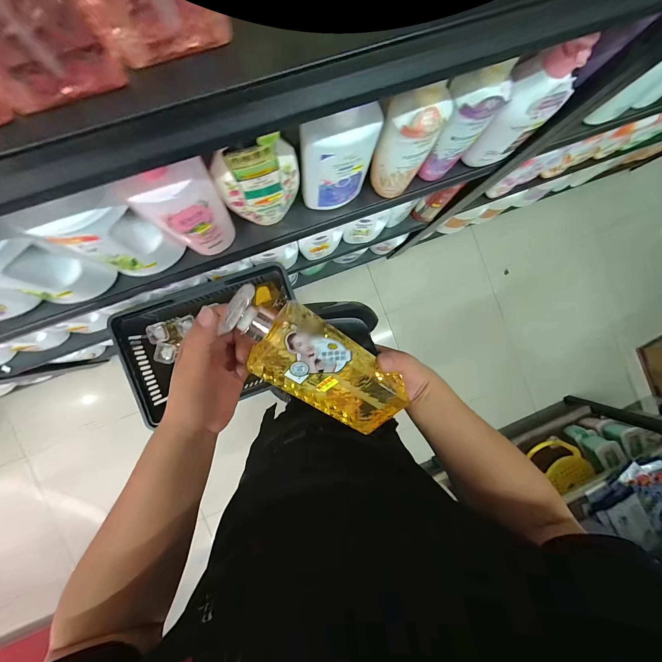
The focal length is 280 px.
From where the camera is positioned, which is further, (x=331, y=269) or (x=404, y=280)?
(x=404, y=280)

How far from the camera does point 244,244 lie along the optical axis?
550 mm

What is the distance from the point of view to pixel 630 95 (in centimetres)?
57.0

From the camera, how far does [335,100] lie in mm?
246

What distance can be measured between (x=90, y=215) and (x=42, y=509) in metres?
2.08

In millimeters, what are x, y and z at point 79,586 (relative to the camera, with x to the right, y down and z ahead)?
(-236, 239, 262)

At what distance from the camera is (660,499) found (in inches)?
37.56

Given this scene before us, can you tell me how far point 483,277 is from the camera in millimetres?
1516

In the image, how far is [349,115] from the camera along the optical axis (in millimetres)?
354

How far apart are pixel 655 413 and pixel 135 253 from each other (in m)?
2.45

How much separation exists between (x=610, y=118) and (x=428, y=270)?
3.561 feet

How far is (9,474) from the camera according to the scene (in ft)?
4.68

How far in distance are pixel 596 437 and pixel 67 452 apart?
8.966ft

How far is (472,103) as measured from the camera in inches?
15.12

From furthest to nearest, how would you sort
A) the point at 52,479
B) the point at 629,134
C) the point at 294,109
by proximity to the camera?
1. the point at 52,479
2. the point at 629,134
3. the point at 294,109

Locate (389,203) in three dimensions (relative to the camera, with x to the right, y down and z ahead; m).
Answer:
(0.120, -0.262, 0.575)

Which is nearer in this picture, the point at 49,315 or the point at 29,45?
the point at 29,45

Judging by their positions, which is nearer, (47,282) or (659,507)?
(47,282)

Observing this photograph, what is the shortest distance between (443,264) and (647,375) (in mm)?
1307

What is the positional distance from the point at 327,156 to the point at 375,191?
18.4 centimetres

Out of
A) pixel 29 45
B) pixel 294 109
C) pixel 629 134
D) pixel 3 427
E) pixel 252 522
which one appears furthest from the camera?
pixel 3 427

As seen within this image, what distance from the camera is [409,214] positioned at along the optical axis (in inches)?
35.78

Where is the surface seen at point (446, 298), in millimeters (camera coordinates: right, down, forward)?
(701, -197, 1706)
